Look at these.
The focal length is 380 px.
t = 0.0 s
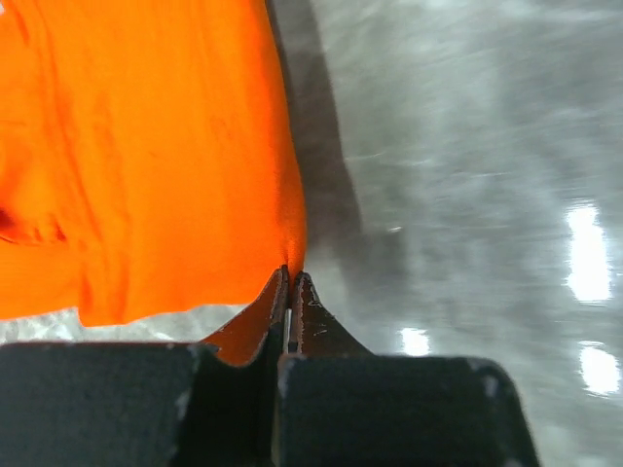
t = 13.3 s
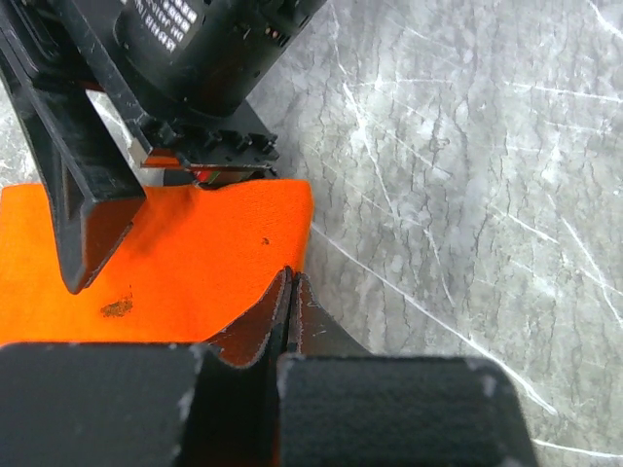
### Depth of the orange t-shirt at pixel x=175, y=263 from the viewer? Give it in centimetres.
I'd say 21 cm.

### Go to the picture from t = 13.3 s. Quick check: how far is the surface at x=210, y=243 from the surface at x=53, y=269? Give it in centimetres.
It's about 10 cm.

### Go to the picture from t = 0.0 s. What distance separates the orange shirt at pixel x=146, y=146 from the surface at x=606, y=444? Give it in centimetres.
I'd say 27 cm.

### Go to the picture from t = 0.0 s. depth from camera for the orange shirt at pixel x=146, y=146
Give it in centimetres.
The depth is 22 cm.

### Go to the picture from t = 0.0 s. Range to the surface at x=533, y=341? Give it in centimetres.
Close to 17 cm.

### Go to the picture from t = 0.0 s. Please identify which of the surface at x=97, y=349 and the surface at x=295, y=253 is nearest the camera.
It's the surface at x=97, y=349.

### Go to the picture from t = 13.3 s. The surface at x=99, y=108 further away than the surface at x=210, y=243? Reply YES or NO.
YES

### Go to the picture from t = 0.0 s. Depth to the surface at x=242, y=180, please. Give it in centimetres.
Somewhere near 20 cm.

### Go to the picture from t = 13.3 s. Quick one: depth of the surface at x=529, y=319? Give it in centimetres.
The camera is 21 cm from the surface at x=529, y=319.

